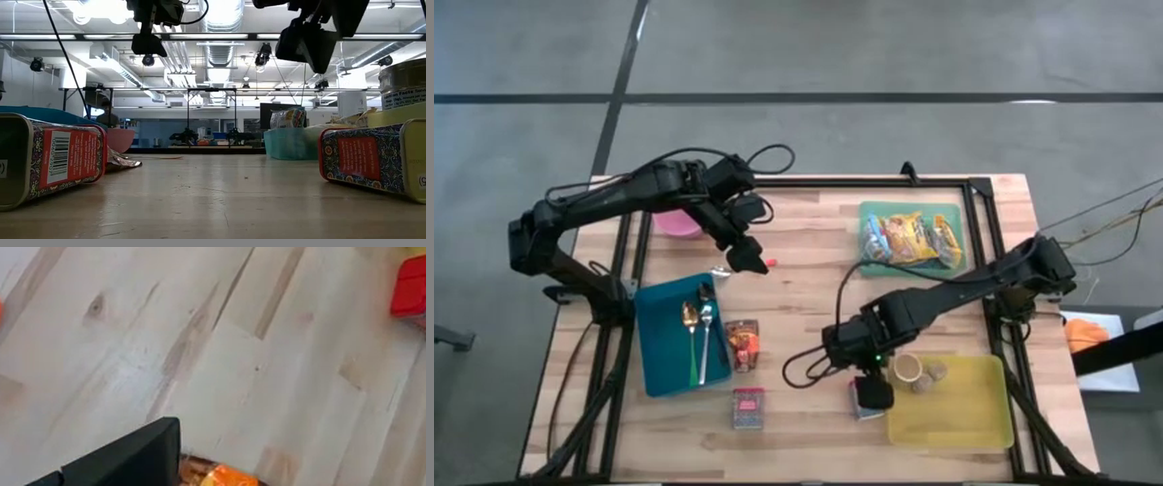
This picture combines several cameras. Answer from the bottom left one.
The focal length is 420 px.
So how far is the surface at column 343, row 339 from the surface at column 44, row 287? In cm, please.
I'd say 25.7 cm.
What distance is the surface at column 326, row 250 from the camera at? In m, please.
The camera is 0.389 m from the surface at column 326, row 250.
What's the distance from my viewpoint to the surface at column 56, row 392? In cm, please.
Its depth is about 30.5 cm.
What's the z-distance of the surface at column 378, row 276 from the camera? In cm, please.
41.5 cm, roughly.
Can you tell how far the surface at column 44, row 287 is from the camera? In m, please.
Maybe 0.302 m.
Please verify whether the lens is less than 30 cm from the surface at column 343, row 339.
nope
